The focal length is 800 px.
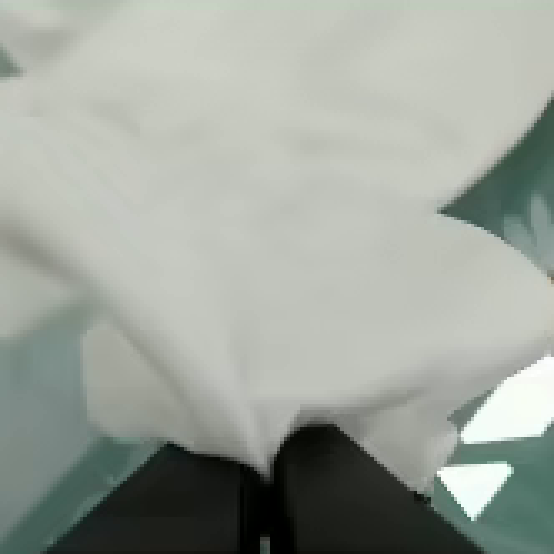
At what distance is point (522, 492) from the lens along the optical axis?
0.440 metres

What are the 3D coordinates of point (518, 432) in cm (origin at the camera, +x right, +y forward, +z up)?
(13.3, 44.1, -8.6)

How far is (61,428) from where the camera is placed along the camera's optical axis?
1.144ft

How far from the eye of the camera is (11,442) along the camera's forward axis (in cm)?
34.1

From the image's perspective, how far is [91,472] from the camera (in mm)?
353

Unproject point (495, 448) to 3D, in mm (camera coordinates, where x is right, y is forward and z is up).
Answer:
(119, 434, -93)

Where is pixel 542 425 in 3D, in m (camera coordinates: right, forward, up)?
(0.148, 0.447, -0.083)

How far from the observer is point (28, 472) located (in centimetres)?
34.3

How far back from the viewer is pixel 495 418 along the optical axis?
1.428 feet

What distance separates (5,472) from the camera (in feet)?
1.115

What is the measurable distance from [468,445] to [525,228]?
0.408ft

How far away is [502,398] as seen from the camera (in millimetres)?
438

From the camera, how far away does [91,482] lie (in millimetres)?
353
